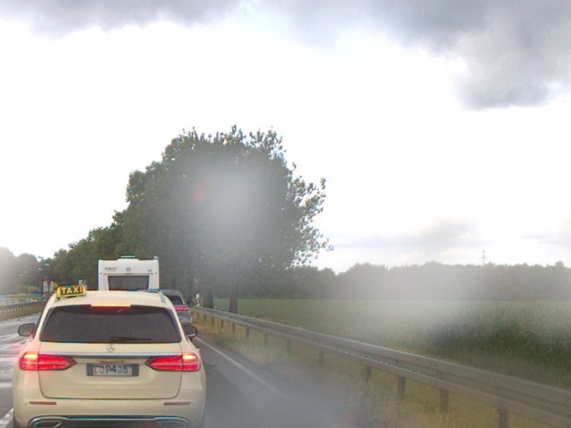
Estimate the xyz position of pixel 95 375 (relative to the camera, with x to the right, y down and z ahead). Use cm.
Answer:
(-163, 133, 933)

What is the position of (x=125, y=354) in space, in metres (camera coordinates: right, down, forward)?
(-1.37, 1.16, 9.38)

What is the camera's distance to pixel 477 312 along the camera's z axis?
36.1 meters

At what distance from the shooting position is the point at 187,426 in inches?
373

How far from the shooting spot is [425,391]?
15.5 meters

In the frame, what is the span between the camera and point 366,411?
44.0ft

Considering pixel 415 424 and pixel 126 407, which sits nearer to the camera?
pixel 126 407

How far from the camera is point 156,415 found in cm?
942

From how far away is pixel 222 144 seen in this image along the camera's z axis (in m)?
66.2

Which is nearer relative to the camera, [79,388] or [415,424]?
[79,388]

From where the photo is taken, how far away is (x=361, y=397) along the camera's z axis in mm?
14720

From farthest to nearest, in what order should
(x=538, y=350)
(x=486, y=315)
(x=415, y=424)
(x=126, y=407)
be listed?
(x=486, y=315)
(x=538, y=350)
(x=415, y=424)
(x=126, y=407)

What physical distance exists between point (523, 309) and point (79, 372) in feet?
95.4

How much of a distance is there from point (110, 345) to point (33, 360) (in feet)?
2.24

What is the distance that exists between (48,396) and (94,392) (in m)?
0.40

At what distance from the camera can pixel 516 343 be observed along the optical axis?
1272 inches

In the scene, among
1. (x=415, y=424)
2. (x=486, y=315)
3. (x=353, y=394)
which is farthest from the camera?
(x=486, y=315)

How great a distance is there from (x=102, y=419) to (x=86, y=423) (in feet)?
0.50

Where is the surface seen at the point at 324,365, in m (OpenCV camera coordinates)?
(0.69, 2.61, 19.91)

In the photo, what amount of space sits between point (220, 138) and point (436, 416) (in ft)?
181

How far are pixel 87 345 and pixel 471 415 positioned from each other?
15.6ft

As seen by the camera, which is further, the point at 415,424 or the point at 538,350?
the point at 538,350

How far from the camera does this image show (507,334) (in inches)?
1286
